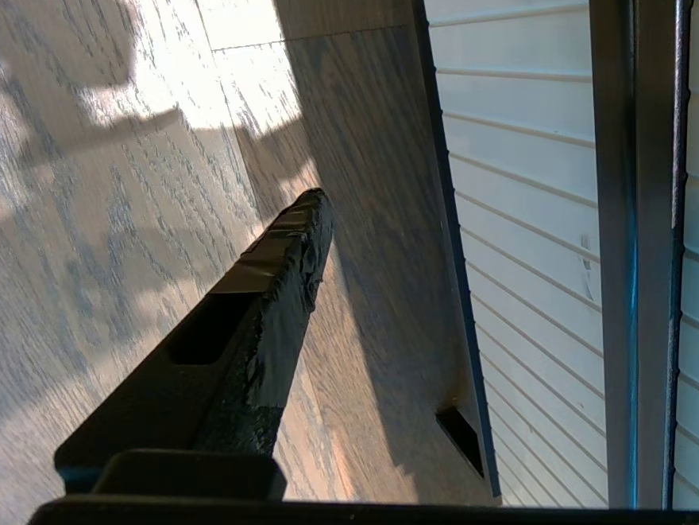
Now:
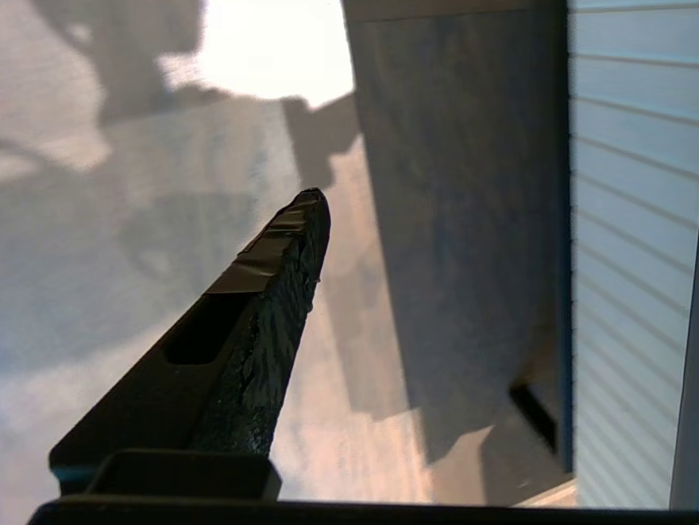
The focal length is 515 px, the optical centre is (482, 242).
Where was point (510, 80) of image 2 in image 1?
[396, 98]
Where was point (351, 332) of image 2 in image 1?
hidden
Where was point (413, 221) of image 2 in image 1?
hidden
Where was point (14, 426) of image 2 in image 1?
out of view
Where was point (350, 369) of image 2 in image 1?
hidden
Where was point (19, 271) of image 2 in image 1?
out of view
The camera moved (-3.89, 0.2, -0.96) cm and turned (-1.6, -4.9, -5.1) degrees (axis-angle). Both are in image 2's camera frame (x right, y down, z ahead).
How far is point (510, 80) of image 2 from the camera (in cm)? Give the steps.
In image 1: (396, 98)
Lens distortion: small
Corrected for the turn = (396, 98) rotated by (1.6, 4.9, 5.1) degrees = (454, 79)
Disparity in x = 454 - 510 = -56 px
Pixels from centre = 454 - 482 = -28 px
Depth = (focal length * move right - pixels from centre * move ahead) / disparity = (515 * (-3.89) - (-28) * (-0.96)) / (-56) = (-2003.35 - 26.88) / (-56) = -2030.23 / (-56) = 36.3 cm
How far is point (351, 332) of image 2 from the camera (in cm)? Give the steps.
In image 1: hidden, so can't triangulate
Depth by eye: about 39.2 cm
